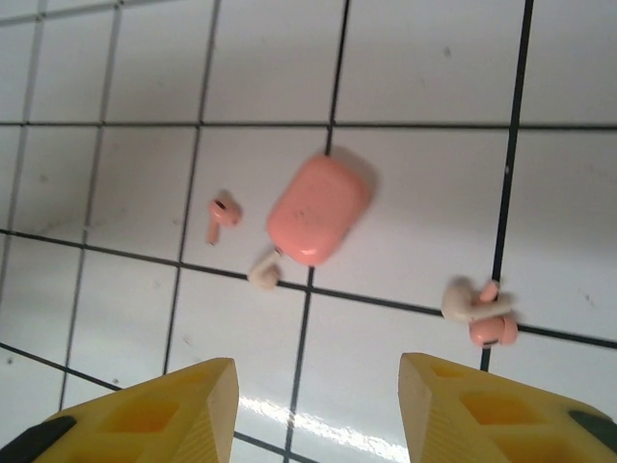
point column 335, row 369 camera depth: 22.0 cm
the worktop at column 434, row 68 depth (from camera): 21.0 cm
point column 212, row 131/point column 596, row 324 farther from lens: Point column 212, row 131
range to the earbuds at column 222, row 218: 24.5 cm
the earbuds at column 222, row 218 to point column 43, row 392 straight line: 22.7 cm
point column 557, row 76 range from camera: 18.7 cm
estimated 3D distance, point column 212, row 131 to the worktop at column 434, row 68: 14.9 cm
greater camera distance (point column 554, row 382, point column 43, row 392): Point column 43, row 392
